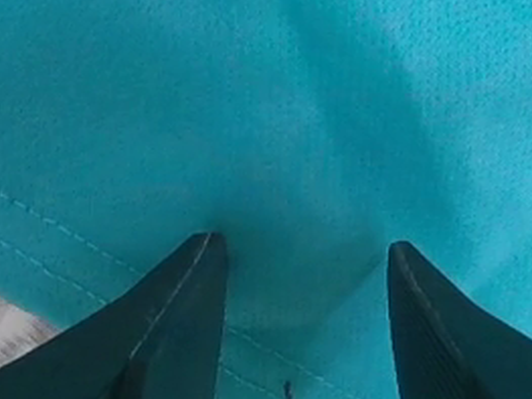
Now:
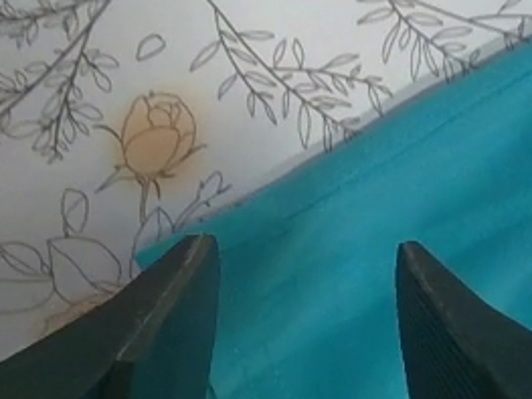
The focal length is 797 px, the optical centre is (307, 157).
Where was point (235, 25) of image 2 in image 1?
out of view
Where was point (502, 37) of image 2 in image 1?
out of view
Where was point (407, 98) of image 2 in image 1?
out of view
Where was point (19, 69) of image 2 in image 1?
out of view
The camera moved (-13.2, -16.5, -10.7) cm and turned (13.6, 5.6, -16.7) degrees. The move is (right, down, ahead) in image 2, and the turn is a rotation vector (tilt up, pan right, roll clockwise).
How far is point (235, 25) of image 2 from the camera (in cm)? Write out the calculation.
Same point in image 1: out of view, so can't triangulate
Depth by eye: about 17.5 cm
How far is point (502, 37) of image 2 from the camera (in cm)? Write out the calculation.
Same point in image 1: out of view, so can't triangulate
Depth by eye: about 18.8 cm
